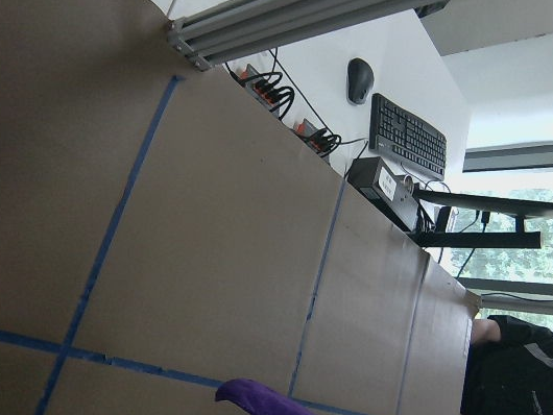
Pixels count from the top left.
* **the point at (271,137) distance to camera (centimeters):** 74.5
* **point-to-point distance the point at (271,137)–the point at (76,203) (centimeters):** 32.8
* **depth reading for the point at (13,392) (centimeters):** 45.6
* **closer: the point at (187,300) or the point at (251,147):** point at (187,300)
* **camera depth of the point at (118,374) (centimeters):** 54.1
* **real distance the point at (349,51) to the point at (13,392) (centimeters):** 94.0
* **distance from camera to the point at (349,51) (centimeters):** 111.2
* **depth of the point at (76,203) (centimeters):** 50.8
